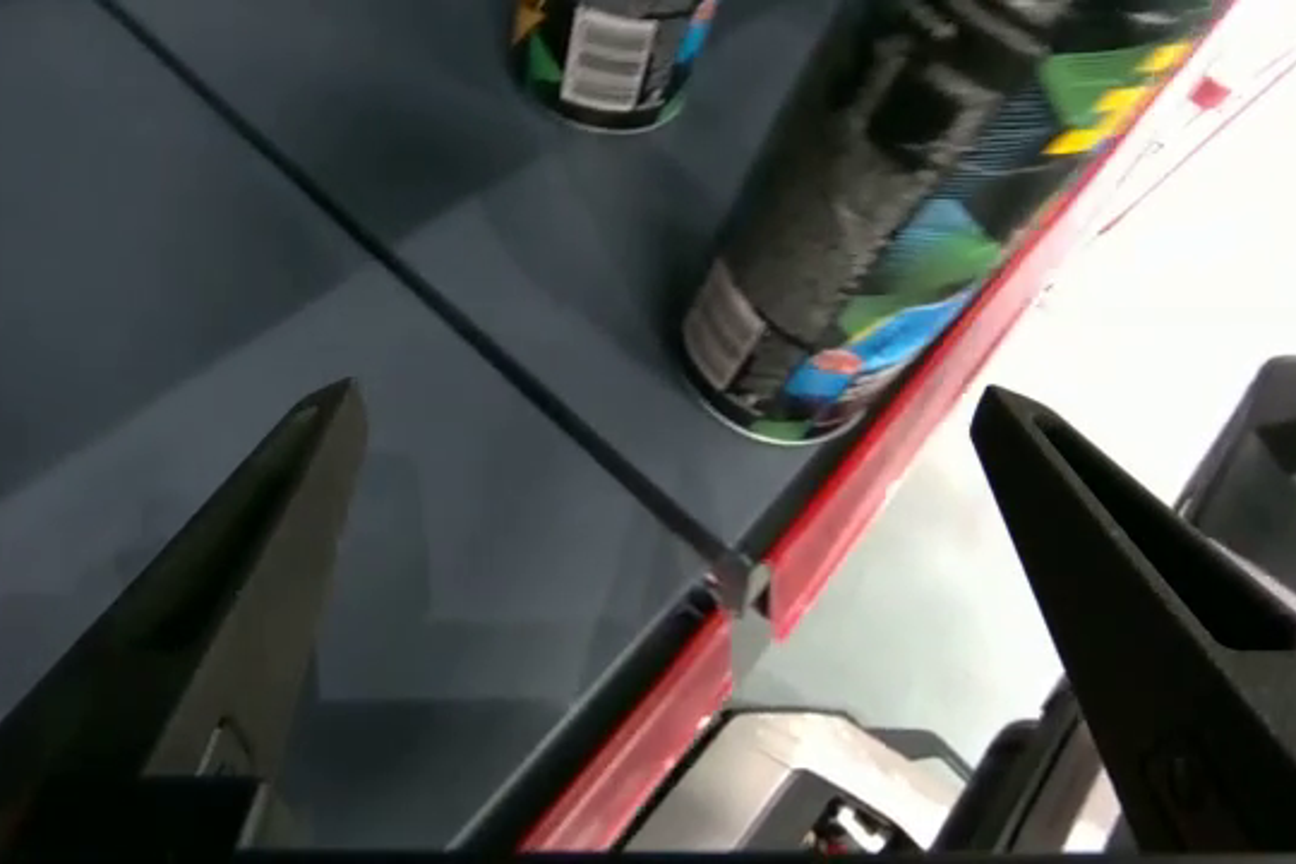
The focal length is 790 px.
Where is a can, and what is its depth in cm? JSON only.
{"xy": [603, 51], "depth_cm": 26.0}
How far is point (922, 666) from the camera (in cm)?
121.2
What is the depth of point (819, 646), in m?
1.19
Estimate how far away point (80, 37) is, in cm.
25.6
